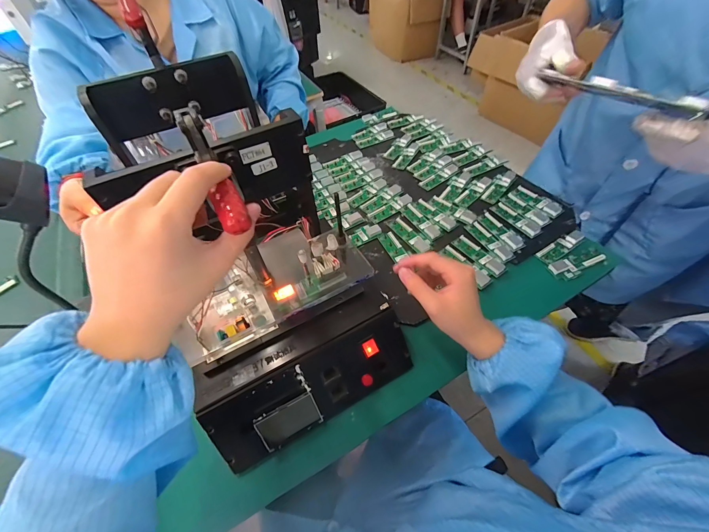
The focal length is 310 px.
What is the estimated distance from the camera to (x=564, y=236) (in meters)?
0.564

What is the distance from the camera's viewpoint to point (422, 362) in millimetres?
441

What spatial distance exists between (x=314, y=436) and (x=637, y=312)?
1.080 m

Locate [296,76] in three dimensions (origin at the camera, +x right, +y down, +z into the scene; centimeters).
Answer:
(-16.1, -53.1, 86.2)

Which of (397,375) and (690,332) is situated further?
(690,332)

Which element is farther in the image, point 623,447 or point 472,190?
point 472,190

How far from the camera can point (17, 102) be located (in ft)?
3.234

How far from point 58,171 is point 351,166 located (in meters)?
0.512

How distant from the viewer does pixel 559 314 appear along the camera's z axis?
1.261 m

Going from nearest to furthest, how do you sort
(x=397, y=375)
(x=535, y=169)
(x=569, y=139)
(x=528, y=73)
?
(x=397, y=375) < (x=528, y=73) < (x=569, y=139) < (x=535, y=169)

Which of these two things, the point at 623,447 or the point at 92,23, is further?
the point at 92,23

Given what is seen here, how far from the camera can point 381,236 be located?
583 mm

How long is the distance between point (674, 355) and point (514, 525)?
3.470 feet

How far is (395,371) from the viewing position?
43.4cm

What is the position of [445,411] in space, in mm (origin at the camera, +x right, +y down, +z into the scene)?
(168, 270, 570)

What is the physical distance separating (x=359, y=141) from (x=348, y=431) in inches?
25.97

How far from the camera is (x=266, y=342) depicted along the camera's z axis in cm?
38.3

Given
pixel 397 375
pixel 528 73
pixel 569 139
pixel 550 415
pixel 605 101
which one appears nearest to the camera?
pixel 550 415

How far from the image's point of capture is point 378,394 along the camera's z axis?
0.426 m

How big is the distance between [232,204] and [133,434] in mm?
154

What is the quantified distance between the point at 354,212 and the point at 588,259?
428mm

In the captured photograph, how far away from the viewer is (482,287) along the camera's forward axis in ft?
1.667

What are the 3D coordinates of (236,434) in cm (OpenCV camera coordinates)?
(-13.7, 19.6, 35.7)
